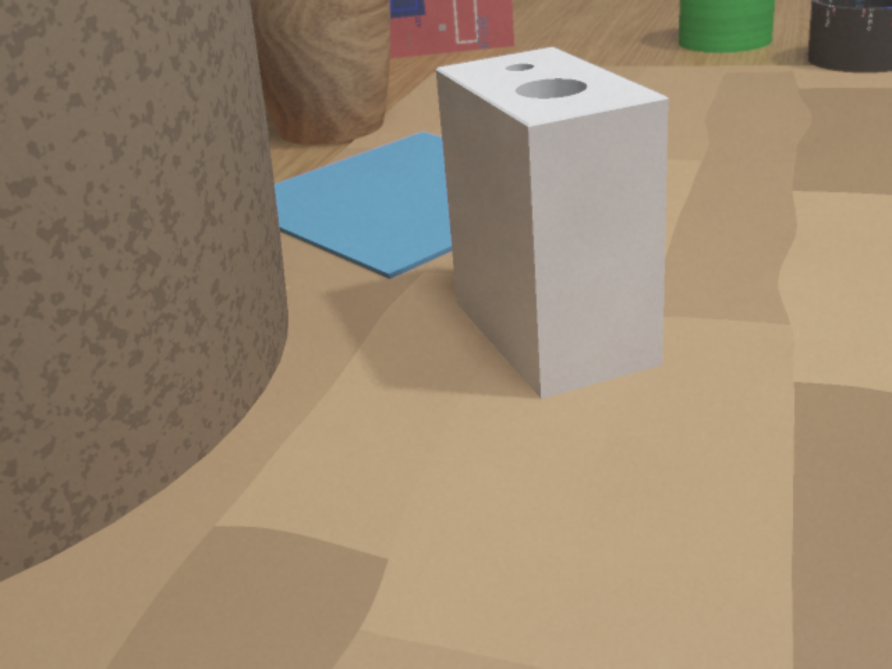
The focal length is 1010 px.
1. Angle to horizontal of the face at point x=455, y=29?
Around 90°
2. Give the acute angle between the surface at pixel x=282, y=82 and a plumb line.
Around 9°
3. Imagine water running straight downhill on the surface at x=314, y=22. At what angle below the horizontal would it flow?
Around 87°
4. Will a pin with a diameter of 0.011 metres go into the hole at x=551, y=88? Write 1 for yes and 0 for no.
1
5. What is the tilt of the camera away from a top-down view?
Around 61°
